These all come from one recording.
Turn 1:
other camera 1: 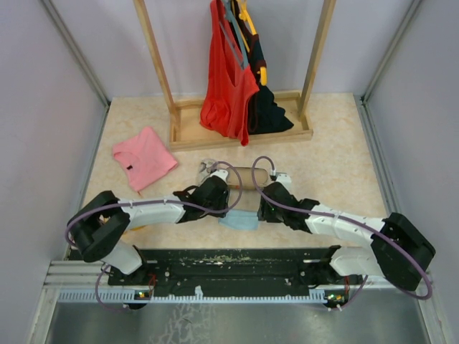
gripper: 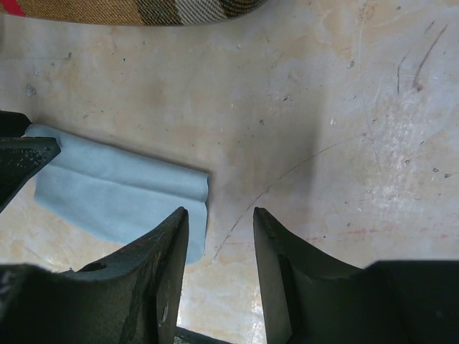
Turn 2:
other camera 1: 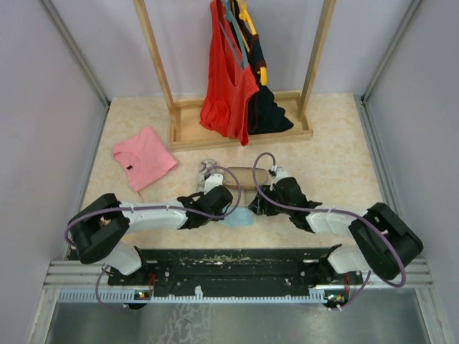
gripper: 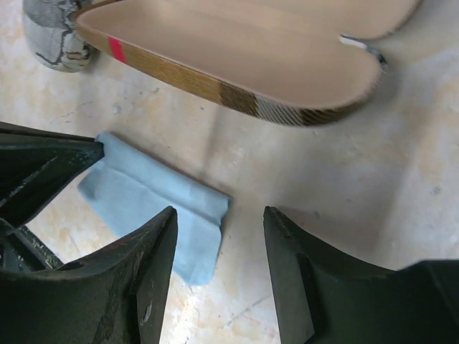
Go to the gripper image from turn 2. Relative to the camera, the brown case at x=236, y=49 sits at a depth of 15.4 centimeters.
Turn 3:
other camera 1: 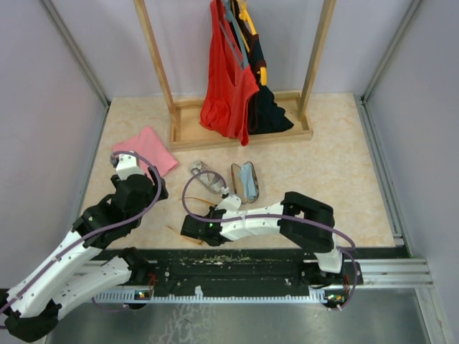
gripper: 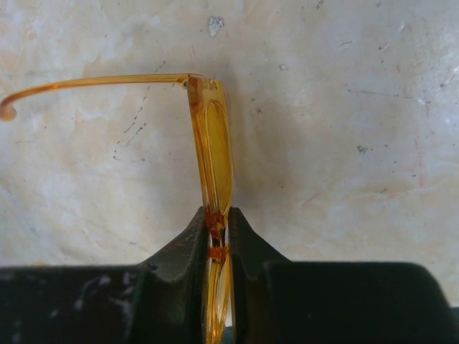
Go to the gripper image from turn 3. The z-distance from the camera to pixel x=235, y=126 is 14.3 centimeters.
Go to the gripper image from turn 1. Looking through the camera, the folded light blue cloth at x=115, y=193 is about 19.2 centimeters away.
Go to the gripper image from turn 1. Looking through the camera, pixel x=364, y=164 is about 14.0 centimeters away.
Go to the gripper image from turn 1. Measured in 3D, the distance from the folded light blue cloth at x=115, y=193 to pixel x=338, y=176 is 14.4 centimeters.
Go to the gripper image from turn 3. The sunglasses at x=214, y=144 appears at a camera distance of 12.6 centimeters.
